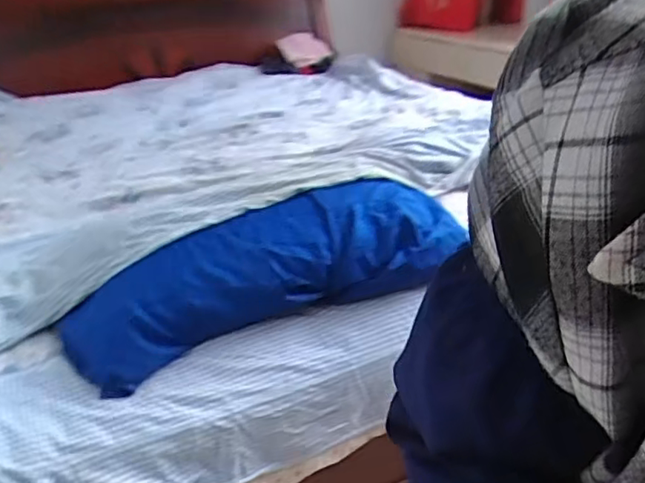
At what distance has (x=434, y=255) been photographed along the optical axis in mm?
1085

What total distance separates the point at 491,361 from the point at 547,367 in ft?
0.143

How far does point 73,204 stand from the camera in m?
1.387

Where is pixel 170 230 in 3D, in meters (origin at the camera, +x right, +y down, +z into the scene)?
(-0.275, -0.020, 1.066)

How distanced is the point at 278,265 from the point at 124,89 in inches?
53.62

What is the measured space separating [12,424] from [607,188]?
0.918m

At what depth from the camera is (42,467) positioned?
2.729ft

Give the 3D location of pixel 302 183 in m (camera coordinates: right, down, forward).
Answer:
(-0.041, -0.116, 1.170)

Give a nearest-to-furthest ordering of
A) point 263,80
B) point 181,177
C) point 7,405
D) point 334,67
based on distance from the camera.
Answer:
1. point 7,405
2. point 181,177
3. point 263,80
4. point 334,67

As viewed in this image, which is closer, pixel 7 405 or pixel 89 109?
pixel 7 405

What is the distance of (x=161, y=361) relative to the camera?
3.162ft

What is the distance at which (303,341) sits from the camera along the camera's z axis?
3.396 feet

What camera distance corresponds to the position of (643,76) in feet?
0.577

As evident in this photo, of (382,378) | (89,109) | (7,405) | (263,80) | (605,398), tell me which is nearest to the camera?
(605,398)

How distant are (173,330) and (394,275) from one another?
409 mm

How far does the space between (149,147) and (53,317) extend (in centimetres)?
79.5

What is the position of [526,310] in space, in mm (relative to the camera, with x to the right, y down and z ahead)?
(80, 27, 231)

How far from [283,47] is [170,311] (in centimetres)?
198.6

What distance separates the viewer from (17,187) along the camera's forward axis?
153.2 centimetres

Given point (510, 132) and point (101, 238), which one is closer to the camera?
point (510, 132)

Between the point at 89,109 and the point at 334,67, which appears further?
the point at 334,67

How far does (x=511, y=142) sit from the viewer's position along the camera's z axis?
0.222 m

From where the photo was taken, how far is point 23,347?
3.244 feet
